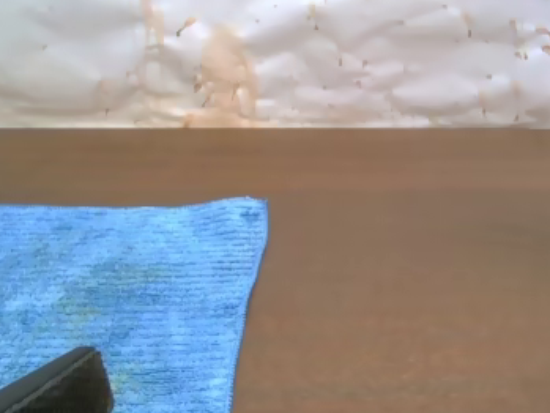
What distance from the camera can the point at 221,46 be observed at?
1.930 ft

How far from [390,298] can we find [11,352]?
24.4 centimetres

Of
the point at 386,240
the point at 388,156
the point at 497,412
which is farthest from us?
the point at 388,156

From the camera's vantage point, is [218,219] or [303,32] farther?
[303,32]

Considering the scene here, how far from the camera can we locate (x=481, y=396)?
282 millimetres

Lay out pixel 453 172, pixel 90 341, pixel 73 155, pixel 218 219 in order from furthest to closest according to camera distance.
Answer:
pixel 73 155
pixel 453 172
pixel 218 219
pixel 90 341

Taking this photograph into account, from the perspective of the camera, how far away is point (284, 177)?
1.694 feet

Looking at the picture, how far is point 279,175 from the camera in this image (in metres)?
0.520

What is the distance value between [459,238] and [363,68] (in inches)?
10.14

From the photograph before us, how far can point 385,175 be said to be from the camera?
0.508 meters

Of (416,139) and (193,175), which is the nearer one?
(193,175)

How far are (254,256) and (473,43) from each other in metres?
0.359

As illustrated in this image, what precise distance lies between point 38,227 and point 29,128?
0.255 m

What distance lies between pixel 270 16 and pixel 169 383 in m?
0.410

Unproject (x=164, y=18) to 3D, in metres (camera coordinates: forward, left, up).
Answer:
(0.580, 0.120, 0.209)

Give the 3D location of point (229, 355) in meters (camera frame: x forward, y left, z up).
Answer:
(0.321, 0.026, -0.091)

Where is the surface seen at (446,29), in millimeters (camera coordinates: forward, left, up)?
(547, -193, 199)

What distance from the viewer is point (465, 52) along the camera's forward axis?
1.826ft

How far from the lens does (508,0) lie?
524mm

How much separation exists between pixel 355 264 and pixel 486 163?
0.737ft

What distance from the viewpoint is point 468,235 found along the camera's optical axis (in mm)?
414

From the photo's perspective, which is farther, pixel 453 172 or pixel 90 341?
pixel 453 172

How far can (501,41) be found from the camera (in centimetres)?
54.5
